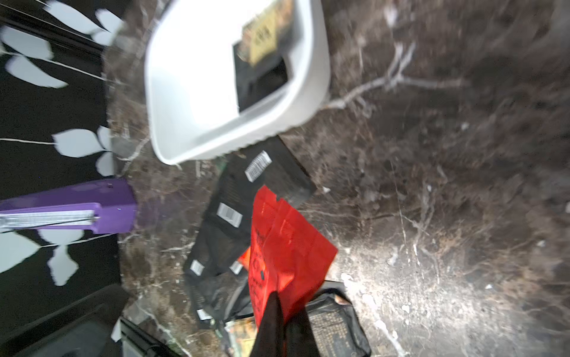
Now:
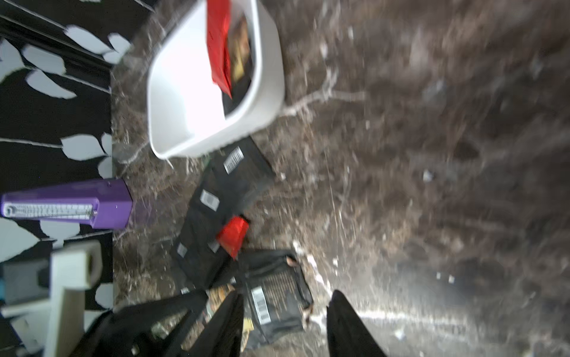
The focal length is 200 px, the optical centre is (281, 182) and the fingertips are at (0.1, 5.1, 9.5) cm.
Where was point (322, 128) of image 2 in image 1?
[386, 127]
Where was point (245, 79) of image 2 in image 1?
[276, 58]
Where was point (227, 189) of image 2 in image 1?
[251, 202]
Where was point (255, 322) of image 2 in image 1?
out of view
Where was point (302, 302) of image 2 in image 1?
[357, 351]
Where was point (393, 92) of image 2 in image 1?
[513, 75]
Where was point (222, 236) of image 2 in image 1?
[245, 258]
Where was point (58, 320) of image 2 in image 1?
out of view
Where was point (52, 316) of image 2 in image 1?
out of view
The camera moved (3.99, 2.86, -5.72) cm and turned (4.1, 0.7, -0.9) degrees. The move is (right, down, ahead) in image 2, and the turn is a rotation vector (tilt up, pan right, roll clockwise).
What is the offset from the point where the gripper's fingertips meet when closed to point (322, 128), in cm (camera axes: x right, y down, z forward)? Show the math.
Same point in image 1: (386, 127)
Lens distortion: small
With the camera's turn undone = (386, 127) rotated by (-4.1, -0.7, 0.9) degrees = (382, 144)
Parallax in x = 382 - 322 = 60 px
Pixels from centre = 382 - 281 = 101 px
Depth = (focal length × move right - pixels from centre × move ahead) / parallax = (200 × 3.99 - 101 × (-5.72)) / 60 = (798 - (-577.72)) / 60 = 1375.72 / 60 = 22.9 cm
Right of the camera ≈ 4.6 cm
Down from the camera ≈ -5.9 cm
Offset = (right, down, depth) - fingertips = (4.6, -5.9, 22.9) - (0.1, 5.1, 9.5) = (4.5, -11.0, 13.4) cm
Between the fingers? no
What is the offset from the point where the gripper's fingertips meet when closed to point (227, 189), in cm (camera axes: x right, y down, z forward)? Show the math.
Same point in image 1: (251, 202)
Lens distortion: small
With the camera's turn undone = (251, 202) rotated by (-4.1, -0.7, 0.9) degrees = (248, 216)
Parallax in y = 216 - 189 = 27 px
Pixels from centre = 216 - 182 = 34 px
Depth = (focal length × move down - pixels from centre × move ahead) / parallax = (200 × 2.86 - 34 × (-5.72)) / 27 = (572 - (-194.48)) / 27 = 766.48 / 27 = 28.4 cm
Right of the camera ≈ -7.8 cm
Down from the camera ≈ 0.9 cm
Offset = (right, down, depth) - fingertips = (-7.8, 0.9, 28.4) - (0.1, 5.1, 9.5) = (-7.9, -4.2, 18.9) cm
Between the fingers? no
